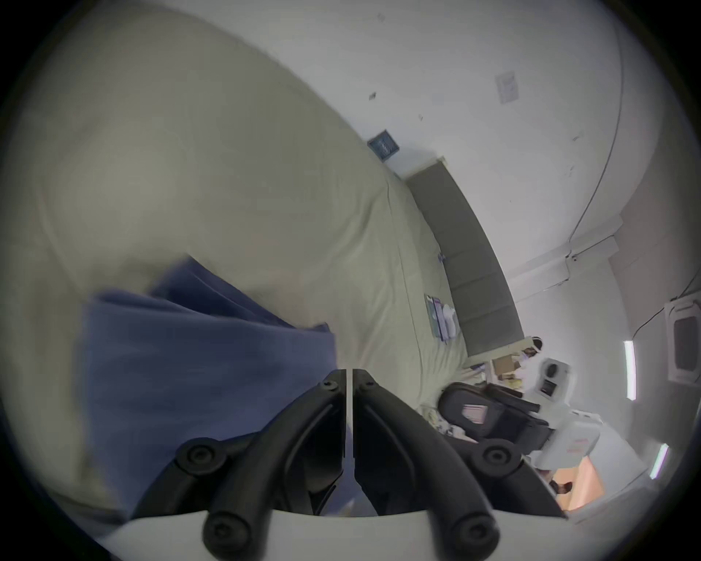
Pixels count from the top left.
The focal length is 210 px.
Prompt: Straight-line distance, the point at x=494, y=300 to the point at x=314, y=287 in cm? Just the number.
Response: 91.8

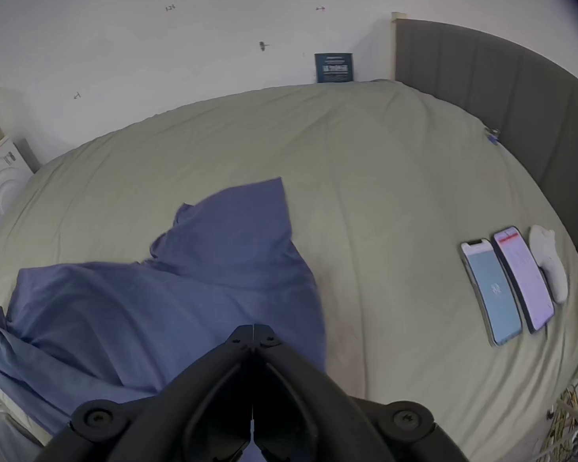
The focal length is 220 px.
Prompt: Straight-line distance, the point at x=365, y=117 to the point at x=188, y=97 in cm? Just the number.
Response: 80.5

